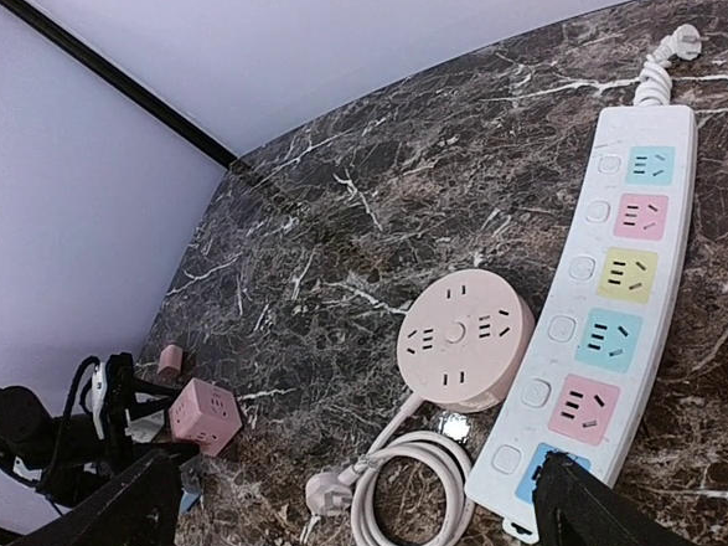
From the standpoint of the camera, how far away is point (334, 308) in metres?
0.438

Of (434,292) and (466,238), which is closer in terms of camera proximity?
(434,292)

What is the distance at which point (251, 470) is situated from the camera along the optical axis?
0.398 metres

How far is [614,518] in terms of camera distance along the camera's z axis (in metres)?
0.061

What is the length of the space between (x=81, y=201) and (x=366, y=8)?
68.0 centimetres

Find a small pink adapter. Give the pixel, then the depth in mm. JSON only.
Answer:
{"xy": [169, 360], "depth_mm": 604}

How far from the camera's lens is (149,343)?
2.522 ft

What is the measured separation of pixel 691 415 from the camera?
18.1 cm

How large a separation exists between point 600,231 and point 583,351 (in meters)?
0.081

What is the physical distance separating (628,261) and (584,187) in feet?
0.229

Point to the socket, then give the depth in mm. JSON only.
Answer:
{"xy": [463, 338], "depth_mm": 283}

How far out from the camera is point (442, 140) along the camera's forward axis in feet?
1.484

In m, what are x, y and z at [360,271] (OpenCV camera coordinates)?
(-0.004, -0.002, 0.437)

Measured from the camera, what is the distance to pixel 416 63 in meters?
0.592

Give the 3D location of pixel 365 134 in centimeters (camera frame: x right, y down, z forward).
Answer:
(0.2, -19.5, 57.9)

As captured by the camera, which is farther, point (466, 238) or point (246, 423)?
point (246, 423)

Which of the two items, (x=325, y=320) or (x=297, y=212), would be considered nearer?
(x=325, y=320)

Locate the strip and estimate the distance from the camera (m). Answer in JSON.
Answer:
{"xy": [618, 304], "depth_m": 0.217}

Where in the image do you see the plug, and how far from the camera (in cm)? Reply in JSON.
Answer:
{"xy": [326, 493], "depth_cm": 28.9}

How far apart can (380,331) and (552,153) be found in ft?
0.727

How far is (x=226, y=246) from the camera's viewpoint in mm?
719
